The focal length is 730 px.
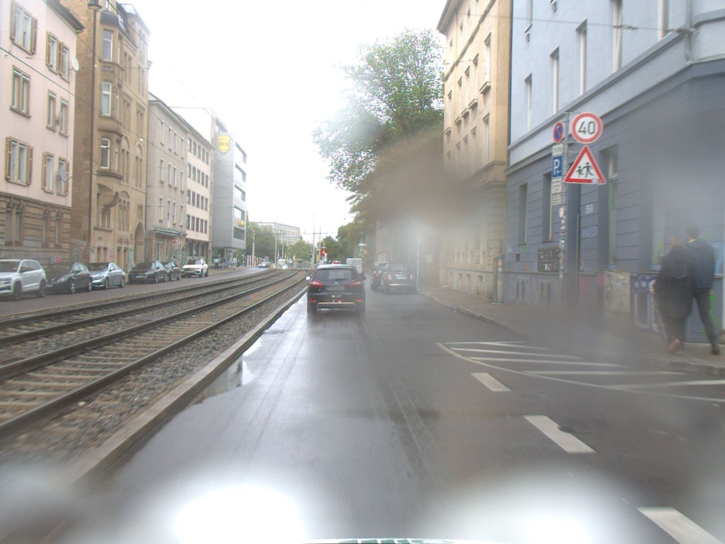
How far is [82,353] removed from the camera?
40.0 feet

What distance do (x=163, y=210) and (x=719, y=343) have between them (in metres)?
62.4

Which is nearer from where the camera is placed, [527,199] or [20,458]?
[20,458]

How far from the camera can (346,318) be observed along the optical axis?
69.8ft

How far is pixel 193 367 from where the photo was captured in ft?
35.0

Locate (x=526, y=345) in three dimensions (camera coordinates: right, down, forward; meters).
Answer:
(3.12, 1.33, 13.92)

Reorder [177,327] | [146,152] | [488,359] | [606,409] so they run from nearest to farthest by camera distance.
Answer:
[606,409]
[488,359]
[177,327]
[146,152]

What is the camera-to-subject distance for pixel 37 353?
11747 millimetres

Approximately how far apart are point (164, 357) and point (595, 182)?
350 inches

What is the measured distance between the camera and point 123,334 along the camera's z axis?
1456cm

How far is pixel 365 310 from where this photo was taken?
21716 millimetres

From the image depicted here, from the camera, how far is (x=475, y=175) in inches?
1342

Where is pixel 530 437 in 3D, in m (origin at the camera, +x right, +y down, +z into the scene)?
(1.58, 1.47, 6.88)

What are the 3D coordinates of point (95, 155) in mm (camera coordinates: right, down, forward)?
(-17933, -7442, 49023)

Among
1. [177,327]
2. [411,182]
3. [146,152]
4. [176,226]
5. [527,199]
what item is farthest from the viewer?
[176,226]

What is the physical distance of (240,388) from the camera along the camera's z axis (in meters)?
9.33

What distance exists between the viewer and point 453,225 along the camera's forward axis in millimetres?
40256

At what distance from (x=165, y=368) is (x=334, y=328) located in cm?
752

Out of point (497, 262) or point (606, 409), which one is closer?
point (606, 409)

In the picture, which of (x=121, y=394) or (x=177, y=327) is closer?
(x=121, y=394)

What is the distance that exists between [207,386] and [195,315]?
12210 mm

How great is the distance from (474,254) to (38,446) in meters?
29.2

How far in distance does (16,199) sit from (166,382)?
31.6m
